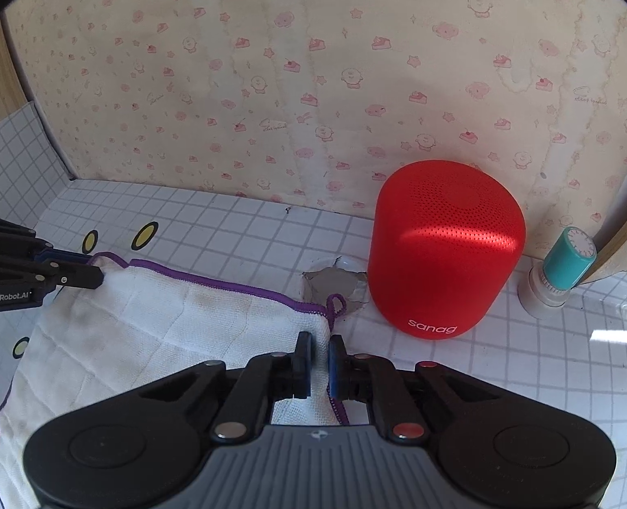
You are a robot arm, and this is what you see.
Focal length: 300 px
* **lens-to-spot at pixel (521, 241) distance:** 10.8 centimeters
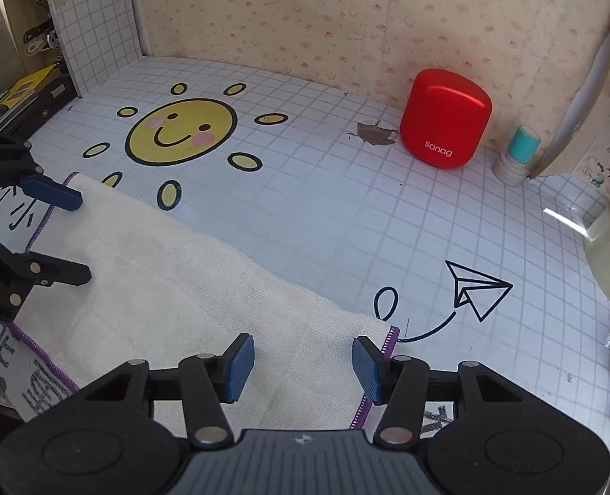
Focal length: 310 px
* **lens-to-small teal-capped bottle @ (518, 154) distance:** 24.4 centimeters
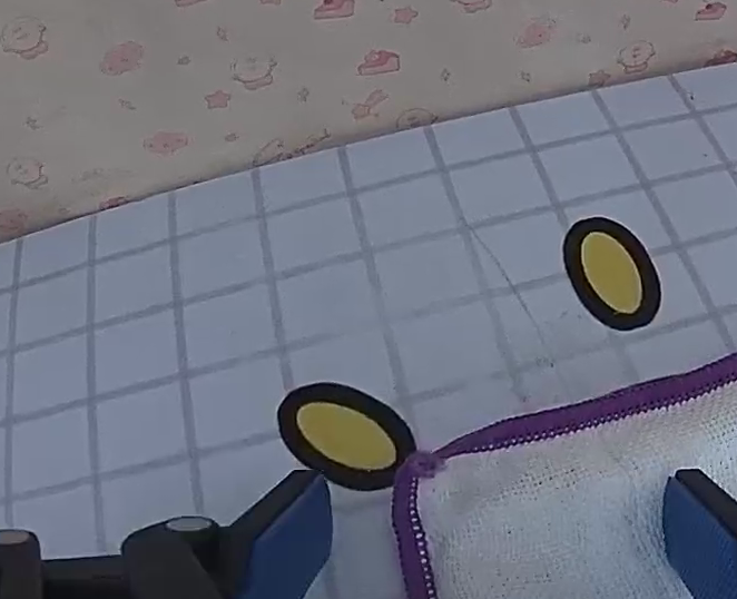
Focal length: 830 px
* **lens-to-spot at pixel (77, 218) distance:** 22.8 centimeters
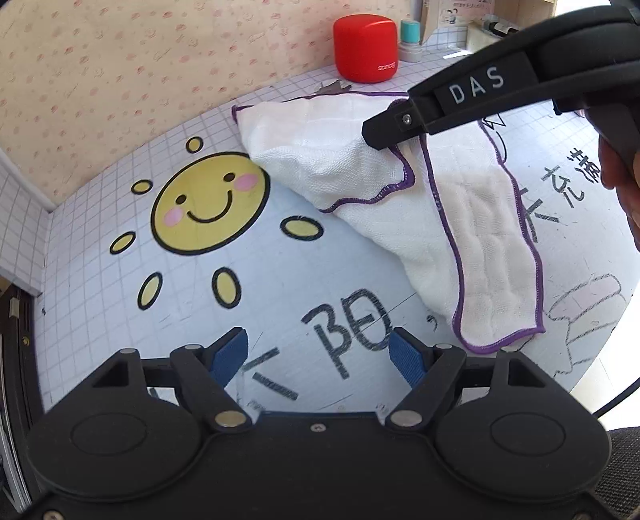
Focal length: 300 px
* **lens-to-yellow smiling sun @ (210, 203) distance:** 23.9 centimeters
